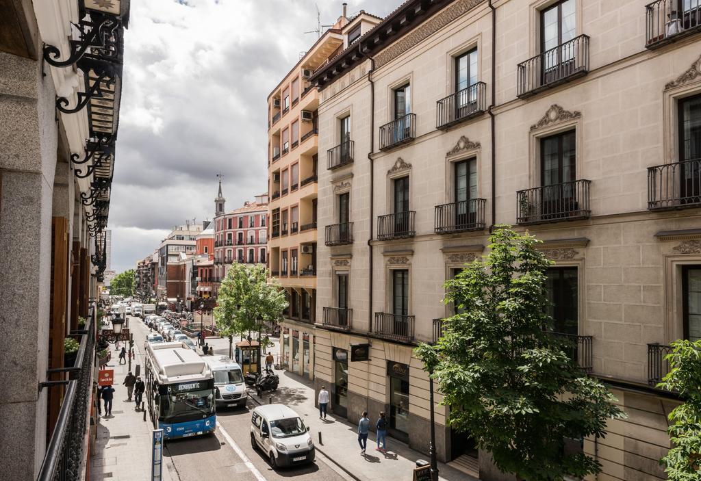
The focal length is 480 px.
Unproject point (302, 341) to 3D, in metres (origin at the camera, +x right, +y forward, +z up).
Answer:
(-3.23, 32.28, -6.84)

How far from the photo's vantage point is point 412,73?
1978 cm

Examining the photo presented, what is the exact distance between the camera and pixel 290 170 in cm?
3284

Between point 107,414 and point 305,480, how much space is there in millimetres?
13405

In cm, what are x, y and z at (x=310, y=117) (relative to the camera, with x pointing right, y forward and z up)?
(-266, 3152, 817)

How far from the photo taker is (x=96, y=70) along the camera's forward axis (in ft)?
17.3

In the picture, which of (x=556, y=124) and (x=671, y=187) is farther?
(x=556, y=124)

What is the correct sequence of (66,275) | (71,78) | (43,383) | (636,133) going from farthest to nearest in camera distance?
(636,133)
(66,275)
(71,78)
(43,383)

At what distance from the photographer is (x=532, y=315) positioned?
10.3m

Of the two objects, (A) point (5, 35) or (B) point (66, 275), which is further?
(B) point (66, 275)

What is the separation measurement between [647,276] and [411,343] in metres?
9.09

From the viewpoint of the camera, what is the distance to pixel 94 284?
2906 cm

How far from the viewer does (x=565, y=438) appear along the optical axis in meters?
13.3

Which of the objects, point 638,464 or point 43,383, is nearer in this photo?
point 43,383

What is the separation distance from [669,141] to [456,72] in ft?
28.6

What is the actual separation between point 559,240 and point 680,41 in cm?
549

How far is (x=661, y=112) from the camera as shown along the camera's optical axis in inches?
448

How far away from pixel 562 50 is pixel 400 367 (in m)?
12.7

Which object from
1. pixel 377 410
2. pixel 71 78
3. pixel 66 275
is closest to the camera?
pixel 71 78

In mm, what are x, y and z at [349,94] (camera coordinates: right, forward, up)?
(-52, 23938, 7380)

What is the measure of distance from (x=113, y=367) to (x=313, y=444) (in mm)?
27776

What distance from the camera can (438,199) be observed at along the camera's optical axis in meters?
18.0

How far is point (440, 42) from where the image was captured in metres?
18.4
